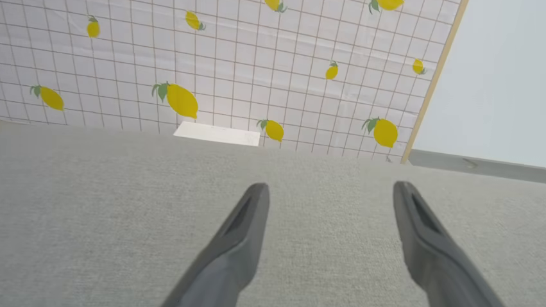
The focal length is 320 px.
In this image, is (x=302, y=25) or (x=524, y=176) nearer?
(x=302, y=25)

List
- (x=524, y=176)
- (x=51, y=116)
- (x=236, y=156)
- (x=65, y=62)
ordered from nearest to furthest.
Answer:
(x=236, y=156), (x=65, y=62), (x=51, y=116), (x=524, y=176)

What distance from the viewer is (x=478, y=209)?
13.34 inches

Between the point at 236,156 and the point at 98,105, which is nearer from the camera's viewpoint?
the point at 236,156

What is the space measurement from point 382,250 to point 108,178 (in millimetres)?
264

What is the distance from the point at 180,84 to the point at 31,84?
1.260ft

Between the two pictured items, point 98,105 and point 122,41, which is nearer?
point 122,41

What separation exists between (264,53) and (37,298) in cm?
72.5

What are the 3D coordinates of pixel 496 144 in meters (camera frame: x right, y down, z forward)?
(0.879, -0.040, 1.124)

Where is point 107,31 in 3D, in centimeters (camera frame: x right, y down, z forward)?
(-39.5, -29.5, 81.8)

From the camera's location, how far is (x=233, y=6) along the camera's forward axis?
777 mm

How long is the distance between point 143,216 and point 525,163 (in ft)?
4.783

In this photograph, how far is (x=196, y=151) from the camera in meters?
0.386

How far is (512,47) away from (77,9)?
1.252 meters

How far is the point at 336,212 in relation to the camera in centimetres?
30.2

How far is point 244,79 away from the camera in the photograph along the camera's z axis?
0.861 meters

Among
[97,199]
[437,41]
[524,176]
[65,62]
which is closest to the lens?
[97,199]

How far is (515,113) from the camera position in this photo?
105.7 cm

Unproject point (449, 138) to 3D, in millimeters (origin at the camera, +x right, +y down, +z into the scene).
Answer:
(671, -61, 1117)

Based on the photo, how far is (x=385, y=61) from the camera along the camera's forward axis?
0.820 meters

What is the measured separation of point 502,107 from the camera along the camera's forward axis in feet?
3.433

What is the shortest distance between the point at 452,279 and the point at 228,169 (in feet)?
1.002

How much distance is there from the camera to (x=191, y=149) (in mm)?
391
